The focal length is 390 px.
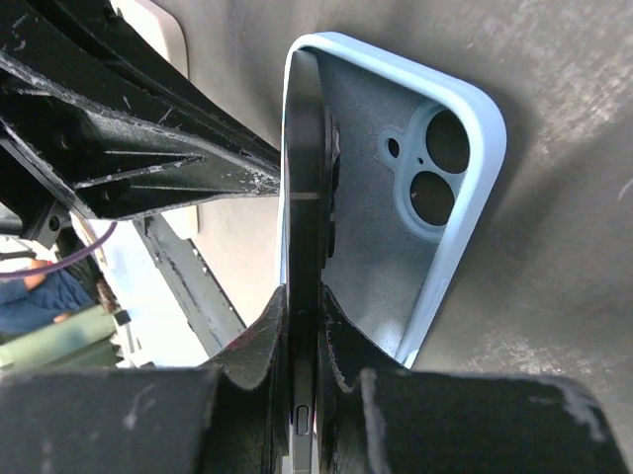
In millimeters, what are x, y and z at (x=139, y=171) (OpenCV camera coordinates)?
(-66, -26, 144)

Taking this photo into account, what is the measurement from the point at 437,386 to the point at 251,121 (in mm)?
163

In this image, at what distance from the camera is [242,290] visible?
0.26 meters

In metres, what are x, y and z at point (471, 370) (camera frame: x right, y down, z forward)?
(0.051, 0.043, 0.127)

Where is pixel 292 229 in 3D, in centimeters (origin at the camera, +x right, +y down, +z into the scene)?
(-0.5, -0.2, 7.9)

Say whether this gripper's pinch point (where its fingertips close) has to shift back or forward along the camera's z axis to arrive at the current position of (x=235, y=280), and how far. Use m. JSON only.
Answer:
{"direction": "forward", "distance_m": 0.116}

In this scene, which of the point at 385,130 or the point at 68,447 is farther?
the point at 385,130

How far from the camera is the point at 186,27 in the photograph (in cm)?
19.1

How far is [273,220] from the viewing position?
0.636 feet

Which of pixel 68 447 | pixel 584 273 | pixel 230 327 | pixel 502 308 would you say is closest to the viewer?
pixel 68 447

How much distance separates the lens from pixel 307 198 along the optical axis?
0.246 ft

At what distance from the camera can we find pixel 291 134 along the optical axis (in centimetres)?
7.3

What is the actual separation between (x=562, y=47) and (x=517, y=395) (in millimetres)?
75

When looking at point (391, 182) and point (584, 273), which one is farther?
point (391, 182)

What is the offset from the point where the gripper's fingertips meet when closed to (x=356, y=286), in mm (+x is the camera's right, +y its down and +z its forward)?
(20, -1, 10)

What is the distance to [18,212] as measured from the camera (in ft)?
0.45

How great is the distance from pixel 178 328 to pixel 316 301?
0.39m

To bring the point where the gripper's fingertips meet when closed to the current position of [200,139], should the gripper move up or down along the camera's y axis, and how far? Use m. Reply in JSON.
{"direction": "up", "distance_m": 0.055}

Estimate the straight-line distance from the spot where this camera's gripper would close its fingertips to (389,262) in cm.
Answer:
3.4

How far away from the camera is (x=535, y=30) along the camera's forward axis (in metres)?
0.08

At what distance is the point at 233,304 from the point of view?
28.6 centimetres

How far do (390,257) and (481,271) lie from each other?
3.4cm

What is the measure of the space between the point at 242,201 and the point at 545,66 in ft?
0.53

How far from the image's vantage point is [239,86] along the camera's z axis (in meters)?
0.17

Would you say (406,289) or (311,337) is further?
(406,289)

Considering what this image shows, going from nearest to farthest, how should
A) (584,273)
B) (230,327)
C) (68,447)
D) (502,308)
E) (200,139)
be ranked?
(68,447) < (584,273) < (502,308) < (200,139) < (230,327)

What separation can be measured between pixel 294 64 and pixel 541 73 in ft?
0.19
